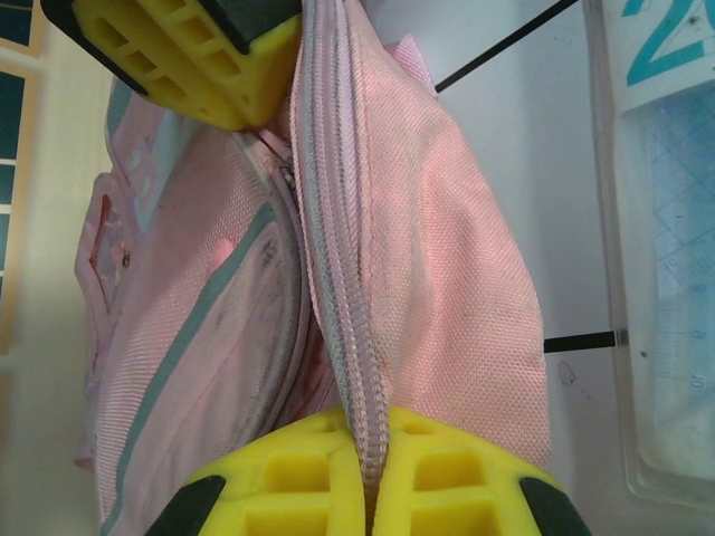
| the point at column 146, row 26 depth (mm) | 135 |
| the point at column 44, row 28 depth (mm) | 535 |
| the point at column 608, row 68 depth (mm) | 112 |
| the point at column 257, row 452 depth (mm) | 71 |
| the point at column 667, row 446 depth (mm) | 99 |
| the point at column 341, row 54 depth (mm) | 106 |
